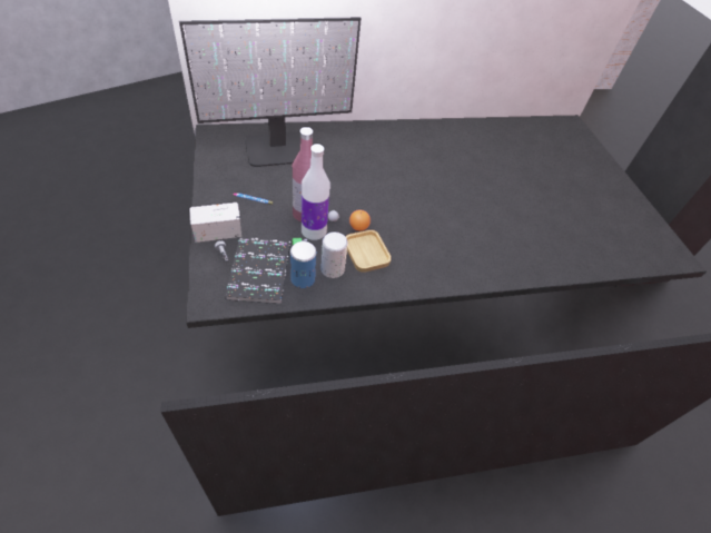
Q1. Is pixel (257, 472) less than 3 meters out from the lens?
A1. yes

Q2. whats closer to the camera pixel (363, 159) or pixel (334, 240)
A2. pixel (334, 240)

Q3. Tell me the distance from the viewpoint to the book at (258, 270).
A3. 1.29 meters

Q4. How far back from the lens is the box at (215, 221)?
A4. 1.32 meters

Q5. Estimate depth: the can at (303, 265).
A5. 1.21 meters

